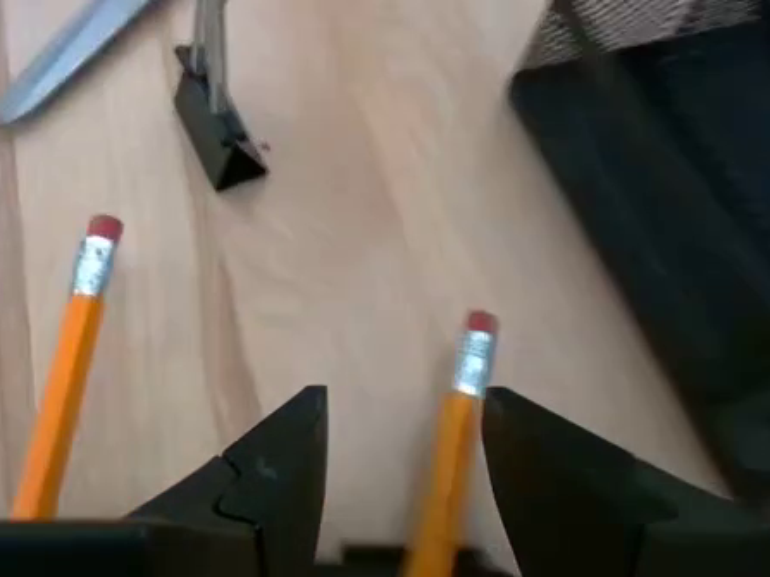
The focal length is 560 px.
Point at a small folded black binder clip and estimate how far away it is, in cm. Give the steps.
Location: (219, 138)
Edges: (194, 33), (233, 187)
Size in the image = √((233 − 194)² + (187 − 33)²) = 159 px
Actual size ≈ 3.8 cm
Distance = focal length × actual size / size in the image = 560 × 3.8 / 159 = 13.4 cm
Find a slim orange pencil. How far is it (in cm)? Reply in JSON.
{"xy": [443, 455], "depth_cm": 11.7}
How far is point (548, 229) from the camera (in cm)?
14.9
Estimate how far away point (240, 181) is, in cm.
14.6
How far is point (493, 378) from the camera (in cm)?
13.2
